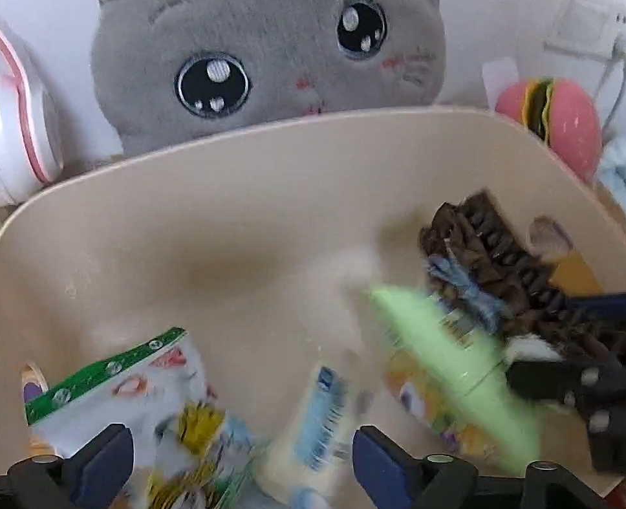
**Estimate the real-world distance between the beige basket @ column 182, row 207 and the spot at pixel column 119, row 347.**
9.0 cm

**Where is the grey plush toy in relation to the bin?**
The grey plush toy is just behind the far edge of the bin.

**Of the green snack bag @ column 460, row 375 and the spot at pixel column 522, row 234, which is a longer way from the camera?**
the spot at pixel column 522, row 234

**Give the depth of the beige basket @ column 182, row 207 relative to the camera.**
24.5 cm

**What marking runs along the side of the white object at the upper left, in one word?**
Stripe

**Give me the range from the camera to the grey plush cat @ column 272, row 26.**
27.3 cm

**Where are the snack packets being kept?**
They are inside a smooth beige plastic bin.

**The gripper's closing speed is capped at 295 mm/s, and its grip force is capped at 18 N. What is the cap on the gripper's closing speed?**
The gripper's closing speed is capped at 295 mm/s.

